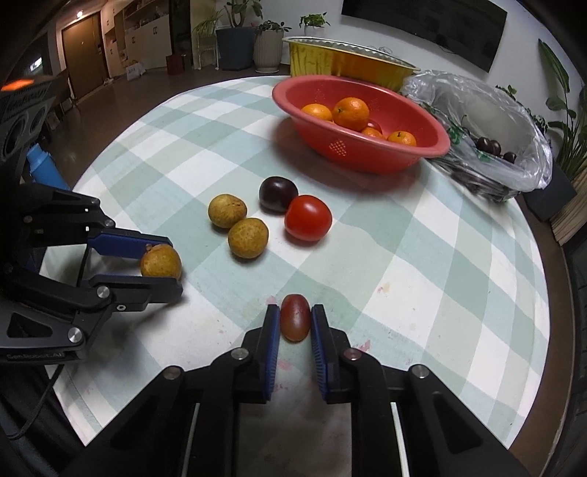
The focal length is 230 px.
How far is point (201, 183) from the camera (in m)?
0.18
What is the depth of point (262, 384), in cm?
6.9
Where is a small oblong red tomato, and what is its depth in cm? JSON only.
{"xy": [294, 321], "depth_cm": 11.8}
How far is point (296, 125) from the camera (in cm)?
19.2
